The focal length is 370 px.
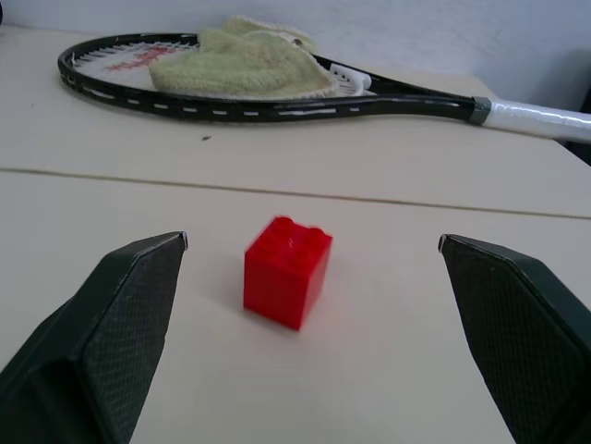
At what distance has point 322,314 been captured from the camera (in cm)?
16.0

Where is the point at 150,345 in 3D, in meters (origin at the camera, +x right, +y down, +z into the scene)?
(-0.029, 0.026, 0.076)

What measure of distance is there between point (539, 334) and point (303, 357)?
3.68 inches

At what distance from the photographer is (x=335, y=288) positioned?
17.2cm

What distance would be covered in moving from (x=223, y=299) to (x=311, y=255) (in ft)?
0.151

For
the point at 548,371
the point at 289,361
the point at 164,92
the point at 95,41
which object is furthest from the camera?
the point at 95,41

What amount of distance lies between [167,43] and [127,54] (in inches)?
2.66

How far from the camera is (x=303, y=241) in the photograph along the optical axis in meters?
0.153

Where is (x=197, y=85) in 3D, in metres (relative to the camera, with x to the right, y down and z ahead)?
(-0.085, -0.122, 0.331)

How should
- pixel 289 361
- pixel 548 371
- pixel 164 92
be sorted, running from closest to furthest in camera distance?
pixel 548 371 → pixel 289 361 → pixel 164 92

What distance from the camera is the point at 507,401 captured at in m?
0.070

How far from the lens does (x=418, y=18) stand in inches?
23.05

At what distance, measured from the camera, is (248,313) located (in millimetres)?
158

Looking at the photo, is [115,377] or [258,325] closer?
[115,377]

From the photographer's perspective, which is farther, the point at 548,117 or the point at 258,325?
the point at 548,117

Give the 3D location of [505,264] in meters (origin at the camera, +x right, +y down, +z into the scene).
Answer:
(0.043, 0.009, 0.072)

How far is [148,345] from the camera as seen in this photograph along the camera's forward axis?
74 millimetres

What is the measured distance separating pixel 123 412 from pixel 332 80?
41.1 centimetres

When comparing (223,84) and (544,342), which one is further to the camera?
(223,84)

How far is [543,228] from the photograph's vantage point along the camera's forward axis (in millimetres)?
236

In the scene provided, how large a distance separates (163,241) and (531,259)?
0.259 feet

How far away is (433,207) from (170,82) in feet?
0.824

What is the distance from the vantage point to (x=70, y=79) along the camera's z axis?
1.140ft
